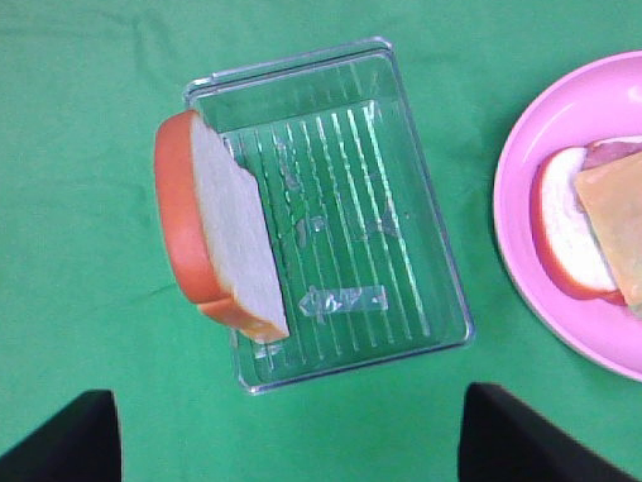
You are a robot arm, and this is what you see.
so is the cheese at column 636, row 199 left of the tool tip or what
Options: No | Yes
No
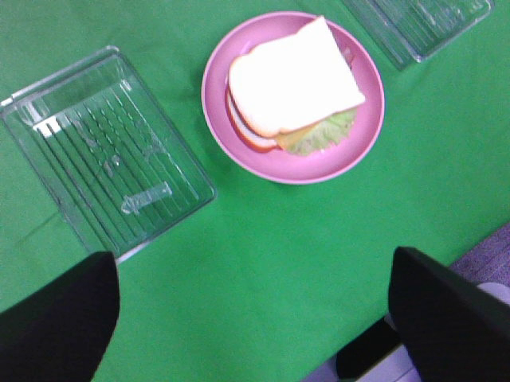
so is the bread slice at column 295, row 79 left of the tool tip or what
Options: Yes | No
No
